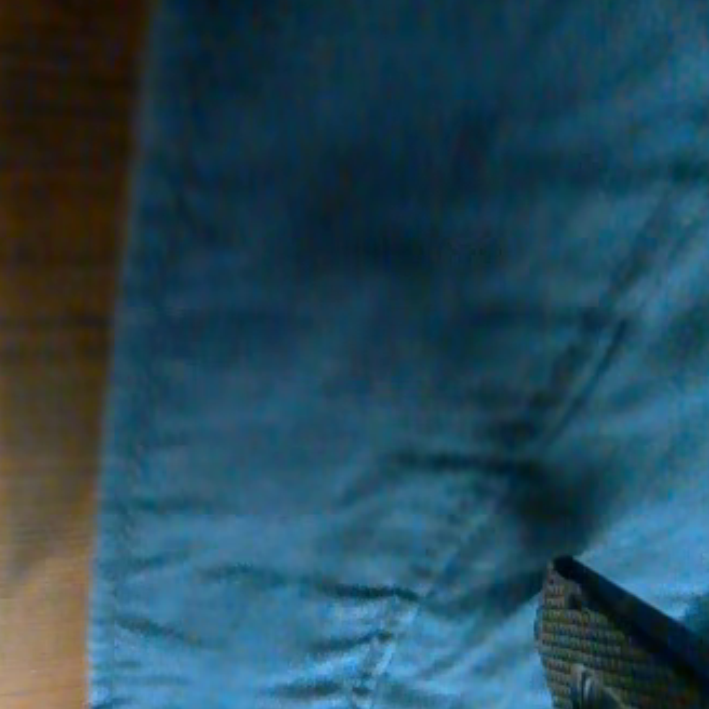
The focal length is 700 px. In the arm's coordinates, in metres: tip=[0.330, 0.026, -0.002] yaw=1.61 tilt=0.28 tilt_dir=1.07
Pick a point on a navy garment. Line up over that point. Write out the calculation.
Navy garment: at (534, 310)
Where the gripper would land: (237, 561)
Error right in the picture ~ 0.037 m
Error up in the picture ~ 0.038 m
Picture right, in the arm's axes = (cos(yaw), sin(yaw)) = (cos(1.61), sin(1.61)) = (-0.039, 0.999)
Picture up, in the arm's axes = (-sin(yaw), cos(yaw)) = (-0.999, -0.039)
Move = error right * picture right + error up * picture up = 0.037 * (-0.039, 0.999) + 0.038 * (-0.999, -0.039) = (-0.039, 0.035) m
Target = tip + move = (0.330, 0.026) + (-0.039, 0.035) = (0.291, 0.061) m
Length of the move = sqrt((-0.039)**2 + 0.035**2) = 0.052 m
Lined up before moving (within 0.02 m)? 0.052 >= 0.02, so no
